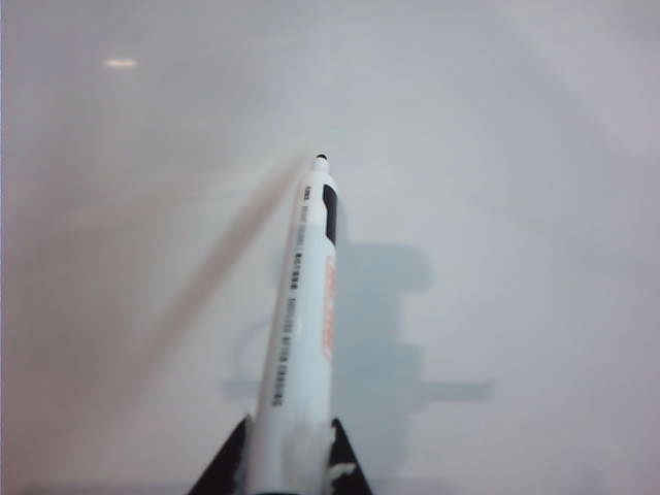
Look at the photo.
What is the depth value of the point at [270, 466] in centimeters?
~8.2cm.
